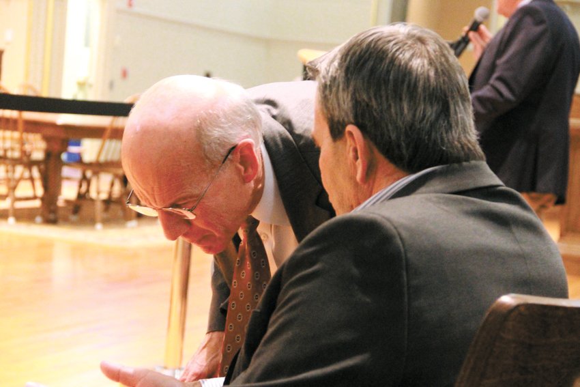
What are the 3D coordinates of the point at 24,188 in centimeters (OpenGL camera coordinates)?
(-260, 5, -793)

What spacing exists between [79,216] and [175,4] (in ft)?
16.9

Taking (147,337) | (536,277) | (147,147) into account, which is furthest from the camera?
(147,337)

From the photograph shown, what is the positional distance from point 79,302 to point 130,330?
1.67 feet

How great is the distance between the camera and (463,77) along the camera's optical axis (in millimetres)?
1062

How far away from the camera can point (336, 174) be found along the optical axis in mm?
1118

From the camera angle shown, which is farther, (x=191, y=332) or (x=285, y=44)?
(x=285, y=44)

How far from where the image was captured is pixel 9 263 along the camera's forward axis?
4.53 metres

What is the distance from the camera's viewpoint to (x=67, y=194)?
797 cm

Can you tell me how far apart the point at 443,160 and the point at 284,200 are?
0.58m

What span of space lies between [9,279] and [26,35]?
5.74 meters

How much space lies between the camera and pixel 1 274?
425cm

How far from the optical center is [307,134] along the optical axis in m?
1.60

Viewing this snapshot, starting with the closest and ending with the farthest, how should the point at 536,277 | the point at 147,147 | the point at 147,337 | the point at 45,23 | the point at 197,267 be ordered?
the point at 536,277
the point at 147,147
the point at 147,337
the point at 197,267
the point at 45,23

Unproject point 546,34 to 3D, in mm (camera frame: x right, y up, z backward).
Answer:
(992, 614, -3127)

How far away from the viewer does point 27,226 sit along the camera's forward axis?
5805mm

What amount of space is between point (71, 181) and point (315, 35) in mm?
5540

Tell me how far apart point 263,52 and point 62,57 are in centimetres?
447

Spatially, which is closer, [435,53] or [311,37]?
[435,53]

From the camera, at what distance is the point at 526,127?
3328 millimetres

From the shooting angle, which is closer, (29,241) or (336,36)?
(29,241)

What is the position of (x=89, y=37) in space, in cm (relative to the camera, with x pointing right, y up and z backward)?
(-251, 195, -1013)

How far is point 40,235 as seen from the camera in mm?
5492
